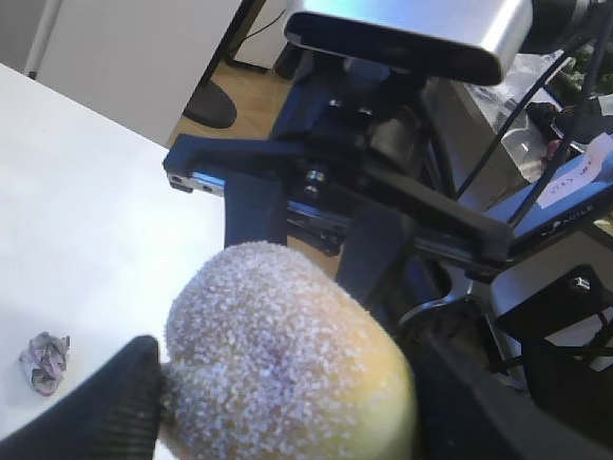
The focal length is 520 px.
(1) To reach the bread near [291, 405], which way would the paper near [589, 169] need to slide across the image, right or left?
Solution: left
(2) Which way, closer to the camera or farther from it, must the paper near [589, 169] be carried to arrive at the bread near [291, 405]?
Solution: closer
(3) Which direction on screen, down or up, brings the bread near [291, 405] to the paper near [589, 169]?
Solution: up
